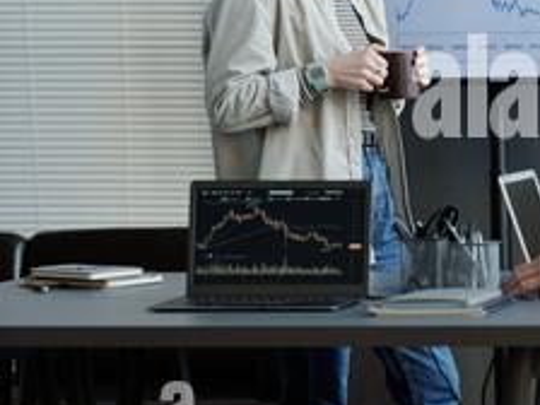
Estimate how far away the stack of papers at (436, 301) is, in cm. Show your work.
Edge pixels: (368, 303), (503, 302)
Real size ≈ 20.8 cm
Size in the image = √((503 - 368)² + (303 - 302)²) = 135 px
Focal length ≈ 2700 px
Distance = focal length · real size / size in the image = 2700 · 20.8 / 135 = 416.0 cm
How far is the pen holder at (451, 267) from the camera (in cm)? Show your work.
Edge pixels: (404, 264), (500, 263)
Real size ≈ 15.8 cm
Size in the image = √((500 - 404)² + (264 - 263)²) = 96 px
Distance = focal length · real size / size in the image = 2700 · 15.8 / 96 = 444.4 cm
